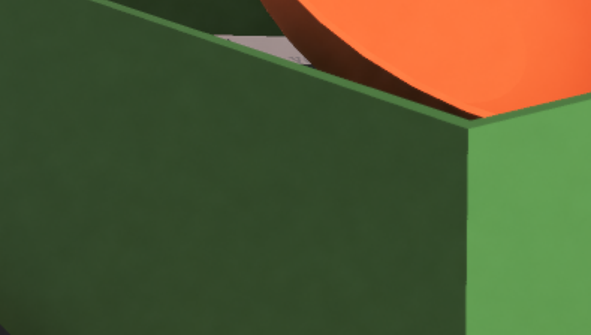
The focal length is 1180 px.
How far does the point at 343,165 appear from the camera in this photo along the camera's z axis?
0.27 meters

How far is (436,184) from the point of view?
24.2cm

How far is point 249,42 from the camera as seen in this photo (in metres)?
0.54

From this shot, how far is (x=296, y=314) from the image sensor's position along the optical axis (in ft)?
1.00

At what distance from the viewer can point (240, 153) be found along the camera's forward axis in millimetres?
312

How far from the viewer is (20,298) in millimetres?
511

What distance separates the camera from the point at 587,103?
0.25m

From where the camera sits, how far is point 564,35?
454mm

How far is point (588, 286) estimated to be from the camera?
26.1 cm
